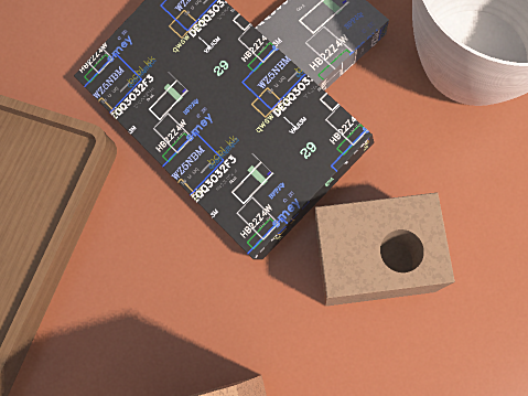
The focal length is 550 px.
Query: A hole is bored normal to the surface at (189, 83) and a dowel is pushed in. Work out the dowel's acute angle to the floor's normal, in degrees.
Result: 12°
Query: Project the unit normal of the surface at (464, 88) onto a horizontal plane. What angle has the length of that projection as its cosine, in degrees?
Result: 13°
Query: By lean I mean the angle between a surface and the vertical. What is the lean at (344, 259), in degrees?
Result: 90°
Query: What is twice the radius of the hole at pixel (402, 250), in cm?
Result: 2.1 cm
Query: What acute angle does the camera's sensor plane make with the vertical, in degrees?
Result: 73°
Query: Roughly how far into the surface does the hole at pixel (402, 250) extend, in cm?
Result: 3.2 cm
